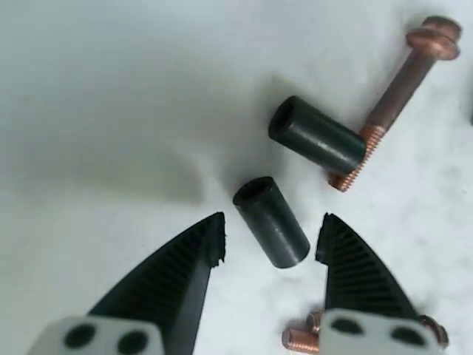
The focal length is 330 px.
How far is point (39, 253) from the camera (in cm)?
13.0
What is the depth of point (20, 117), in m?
0.12
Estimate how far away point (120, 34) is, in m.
0.12
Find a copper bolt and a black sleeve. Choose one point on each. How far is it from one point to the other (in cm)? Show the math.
Copper bolt: pixel (403, 78), depth: about 14.9 cm
Black sleeve: pixel (275, 222), depth: about 13.8 cm
Offset across the image: about 8.6 cm
Depth offset = 14.9 - 13.8 = 1.1 cm
Straight-line distance = sqrt(offset across the image^2 + depth offset^2) = sqrt(8.6^2 + 1.1^2) = 8.7 cm
